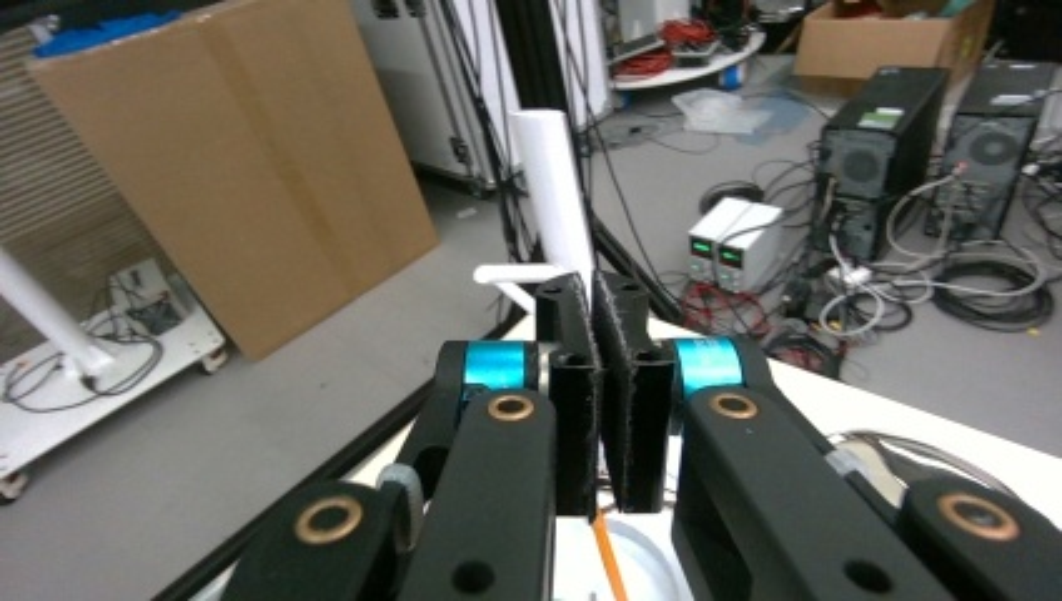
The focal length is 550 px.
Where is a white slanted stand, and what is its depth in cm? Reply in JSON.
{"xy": [93, 371], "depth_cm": 162.1}
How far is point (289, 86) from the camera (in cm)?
143.1
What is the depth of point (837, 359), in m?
1.166
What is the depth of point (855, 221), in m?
1.359
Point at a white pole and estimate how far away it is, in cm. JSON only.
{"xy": [539, 126], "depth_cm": 20.1}
